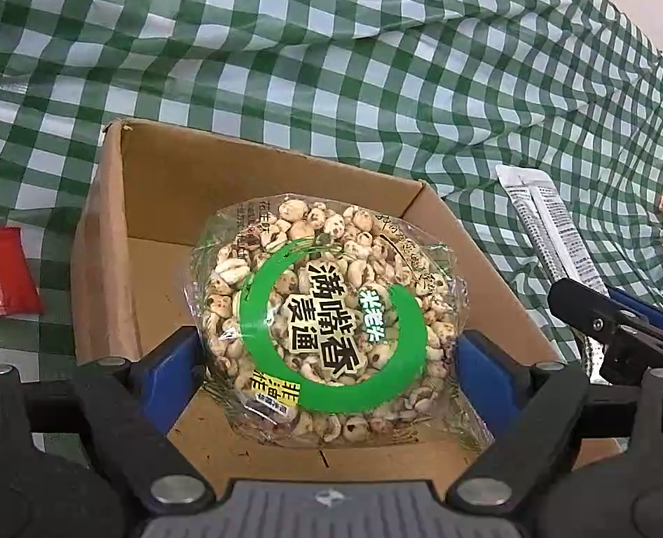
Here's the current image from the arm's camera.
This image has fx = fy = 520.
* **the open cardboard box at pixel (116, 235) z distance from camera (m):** 0.235
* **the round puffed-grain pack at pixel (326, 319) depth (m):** 0.141
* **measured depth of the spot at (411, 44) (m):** 0.645
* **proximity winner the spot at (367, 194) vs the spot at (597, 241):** spot at (367, 194)
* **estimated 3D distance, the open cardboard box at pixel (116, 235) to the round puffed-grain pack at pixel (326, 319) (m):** 0.142
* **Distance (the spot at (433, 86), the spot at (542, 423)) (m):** 0.687
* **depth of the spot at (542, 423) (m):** 0.079
